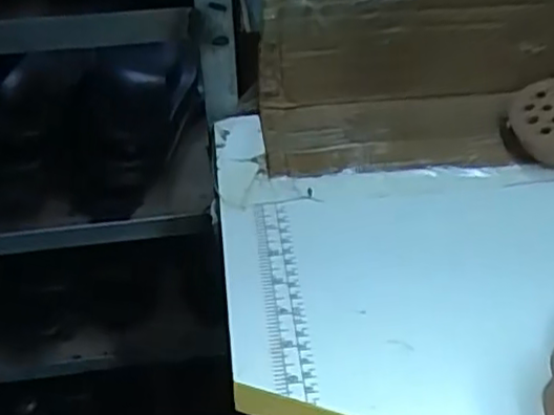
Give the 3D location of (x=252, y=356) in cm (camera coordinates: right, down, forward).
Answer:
(-1.5, 9.4, 44.3)

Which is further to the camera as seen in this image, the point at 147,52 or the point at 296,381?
the point at 147,52

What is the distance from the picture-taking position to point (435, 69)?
61.5 centimetres

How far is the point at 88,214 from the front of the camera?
0.683 meters

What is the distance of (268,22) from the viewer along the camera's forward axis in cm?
56.9

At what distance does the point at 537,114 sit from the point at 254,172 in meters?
0.234

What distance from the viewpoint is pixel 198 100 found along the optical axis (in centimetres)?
77.9

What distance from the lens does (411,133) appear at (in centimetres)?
58.3

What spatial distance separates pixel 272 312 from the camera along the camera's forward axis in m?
0.468

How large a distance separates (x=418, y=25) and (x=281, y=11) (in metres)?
0.121

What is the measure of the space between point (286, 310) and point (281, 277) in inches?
1.09

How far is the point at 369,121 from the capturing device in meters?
0.591

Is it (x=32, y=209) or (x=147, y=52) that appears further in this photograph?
(x=147, y=52)

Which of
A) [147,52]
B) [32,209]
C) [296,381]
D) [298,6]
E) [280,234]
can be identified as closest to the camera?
[296,381]

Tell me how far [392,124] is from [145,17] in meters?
0.218

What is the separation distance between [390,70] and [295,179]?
0.466 feet

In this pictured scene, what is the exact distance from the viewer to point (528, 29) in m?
0.611

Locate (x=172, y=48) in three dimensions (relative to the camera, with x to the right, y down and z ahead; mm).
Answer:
(-107, -163, 719)

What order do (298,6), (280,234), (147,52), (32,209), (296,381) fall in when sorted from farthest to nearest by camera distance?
1. (147,52)
2. (32,209)
3. (298,6)
4. (280,234)
5. (296,381)

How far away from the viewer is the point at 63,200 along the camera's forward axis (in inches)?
26.58

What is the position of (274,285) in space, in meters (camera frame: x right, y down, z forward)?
(-0.002, 0.053, 0.483)

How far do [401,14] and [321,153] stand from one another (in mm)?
138
